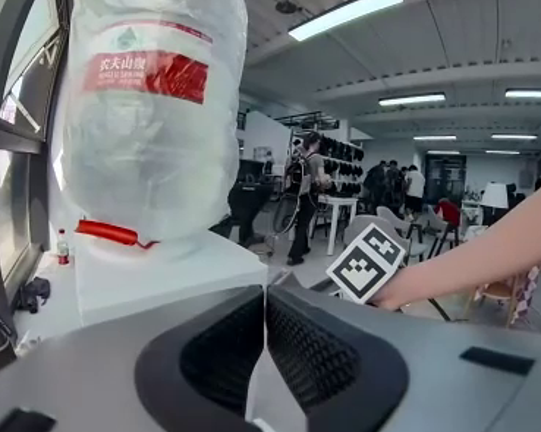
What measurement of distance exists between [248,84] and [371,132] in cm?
301.6

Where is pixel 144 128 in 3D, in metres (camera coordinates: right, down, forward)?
(-0.143, -0.096, 0.215)

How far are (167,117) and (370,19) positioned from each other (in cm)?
276.4

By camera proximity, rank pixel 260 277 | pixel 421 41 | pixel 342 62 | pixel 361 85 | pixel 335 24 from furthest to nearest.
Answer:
1. pixel 361 85
2. pixel 342 62
3. pixel 421 41
4. pixel 335 24
5. pixel 260 277

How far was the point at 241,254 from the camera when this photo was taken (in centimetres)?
40.1

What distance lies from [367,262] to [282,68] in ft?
12.107

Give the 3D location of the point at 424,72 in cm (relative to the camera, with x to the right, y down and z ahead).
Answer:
(237.4, -205.3, 252.2)

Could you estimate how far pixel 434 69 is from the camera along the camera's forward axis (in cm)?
239.9

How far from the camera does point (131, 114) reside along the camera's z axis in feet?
0.677

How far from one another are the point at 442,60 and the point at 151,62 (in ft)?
12.122

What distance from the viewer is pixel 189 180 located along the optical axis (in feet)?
0.908

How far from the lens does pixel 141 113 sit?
0.687 ft

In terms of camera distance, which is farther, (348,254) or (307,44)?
(307,44)

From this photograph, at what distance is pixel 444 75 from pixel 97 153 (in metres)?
3.972

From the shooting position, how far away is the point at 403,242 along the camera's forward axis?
4.558 ft

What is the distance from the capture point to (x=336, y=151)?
3.890 m

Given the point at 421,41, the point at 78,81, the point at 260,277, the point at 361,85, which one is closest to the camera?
the point at 78,81

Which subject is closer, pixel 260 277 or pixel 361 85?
pixel 260 277

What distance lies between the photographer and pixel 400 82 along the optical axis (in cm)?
280.7

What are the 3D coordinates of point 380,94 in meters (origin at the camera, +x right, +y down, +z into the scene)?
(2.001, -2.096, 3.346)

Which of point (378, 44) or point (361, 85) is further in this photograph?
point (361, 85)

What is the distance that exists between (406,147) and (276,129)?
299.6cm

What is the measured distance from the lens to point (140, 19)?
179 millimetres
